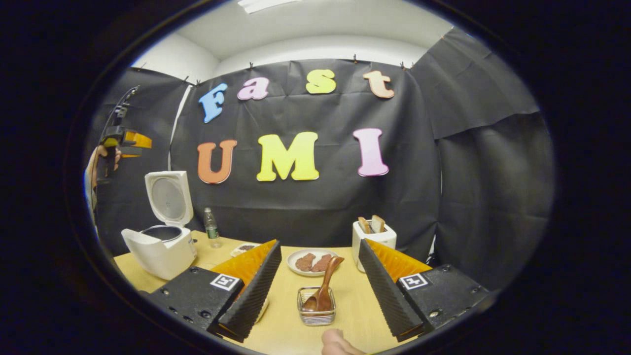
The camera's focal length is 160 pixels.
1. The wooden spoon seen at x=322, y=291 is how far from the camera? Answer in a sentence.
The range from the camera to the wooden spoon seen at x=322, y=291 is 26.1 centimeters.
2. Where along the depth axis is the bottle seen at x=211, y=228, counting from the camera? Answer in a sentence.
The depth of the bottle seen at x=211, y=228 is 59.5 centimeters.
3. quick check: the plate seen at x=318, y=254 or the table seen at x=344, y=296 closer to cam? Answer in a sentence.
Between the plate seen at x=318, y=254 and the table seen at x=344, y=296, the one that comes first in depth is the table.
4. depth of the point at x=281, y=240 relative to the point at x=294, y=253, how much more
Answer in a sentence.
The depth gap between the point at x=294, y=253 and the farther point at x=281, y=240 is 24.4 centimeters.
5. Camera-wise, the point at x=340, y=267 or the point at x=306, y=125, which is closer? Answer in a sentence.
The nearer to the camera, of the point at x=340, y=267 and the point at x=306, y=125, is the point at x=340, y=267.
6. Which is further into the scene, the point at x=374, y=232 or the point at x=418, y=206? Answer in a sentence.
Measured from the camera, the farther of the point at x=374, y=232 and the point at x=418, y=206 is the point at x=418, y=206.
